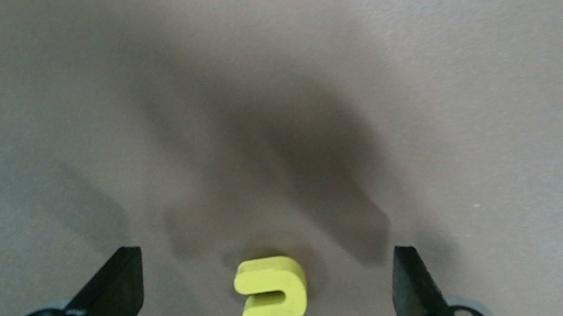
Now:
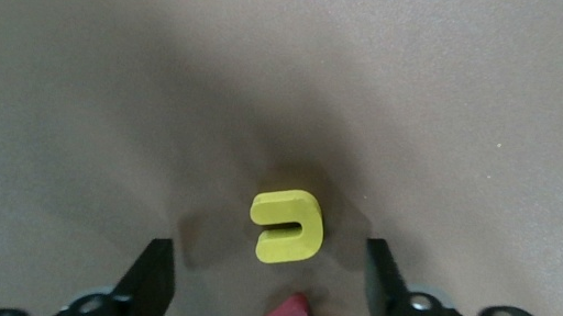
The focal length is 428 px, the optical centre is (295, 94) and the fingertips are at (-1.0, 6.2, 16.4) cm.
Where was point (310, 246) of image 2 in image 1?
[295, 312]
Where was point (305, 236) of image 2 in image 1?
[289, 303]
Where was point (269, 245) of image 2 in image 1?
[255, 312]
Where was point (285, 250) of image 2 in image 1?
out of view
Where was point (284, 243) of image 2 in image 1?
[269, 311]
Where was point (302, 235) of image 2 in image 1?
[286, 302]
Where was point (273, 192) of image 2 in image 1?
[256, 259]
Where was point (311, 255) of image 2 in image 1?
out of view
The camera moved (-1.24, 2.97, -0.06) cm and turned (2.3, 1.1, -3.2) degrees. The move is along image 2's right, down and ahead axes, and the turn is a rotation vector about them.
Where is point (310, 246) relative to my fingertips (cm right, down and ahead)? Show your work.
In image 1: (295, 312)
Lens distortion: small
With the camera's turn undone = (295, 312) rotated by (-2.3, -1.1, 3.2) degrees = (274, 334)
Parallax in y = 334 - 246 = 88 px
Pixels from centre = 334 - 94 = 240 px
Depth = (focal length · move down - pixels from centre · move ahead) / parallax = (428 · 2.97 - 240 · (-0.06)) / 88 = (1271.16 - (-14.4)) / 88 = 1285.56 / 88 = 14.6 cm
Right of the camera = (x - centre x) · depth / focal length = (310 - 295) · 14.6 / 428 = 0.5 cm
Down from the camera = (y - centre y) · depth / focal length = (246 - 94) · 14.6 / 428 = 5.2 cm
Offset = (right, down, depth) - fingertips = (0.5, 5.2, 14.6) - (-1.0, 6.2, 16.4) = (1.5, -1.0, -1.8) cm
Would the fingertips close on that exact spot? maybe
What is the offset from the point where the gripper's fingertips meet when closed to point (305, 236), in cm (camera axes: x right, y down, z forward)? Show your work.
In image 1: (289, 303)
Lens distortion: small
With the camera's turn undone = (289, 303) rotated by (-2.3, -1.1, 3.2) degrees = (268, 324)
Parallax in y = 324 - 236 = 88 px
Pixels from centre = 324 - 94 = 230 px
Depth = (focal length · move down - pixels from centre · move ahead) / parallax = (428 · 2.97 - 230 · (-0.06)) / 88 = (1271.16 - (-13.8)) / 88 = 1284.96 / 88 = 14.6 cm
Right of the camera = (x - centre x) · depth / focal length = (305 - 295) · 14.6 / 428 = 0.3 cm
Down from the camera = (y - centre y) · depth / focal length = (236 - 94) · 14.6 / 428 = 4.8 cm
Offset = (right, down, depth) - fingertips = (0.3, 4.8, 14.6) - (-1.0, 6.2, 16.4) = (1.3, -1.4, -1.8) cm
Would the fingertips close on that exact spot? maybe
